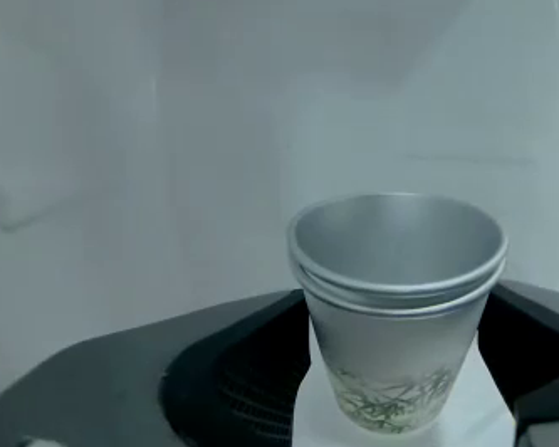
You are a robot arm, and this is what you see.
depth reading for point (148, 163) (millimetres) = 199
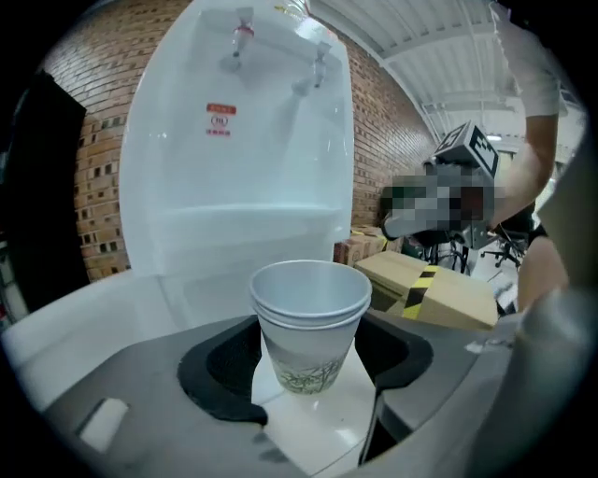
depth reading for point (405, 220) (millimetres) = 128
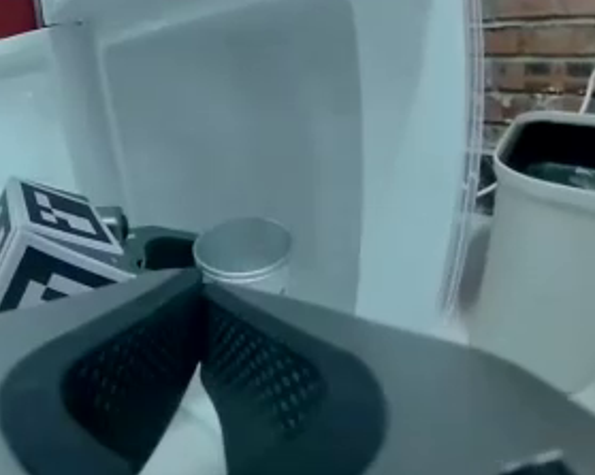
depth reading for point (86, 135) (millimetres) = 248
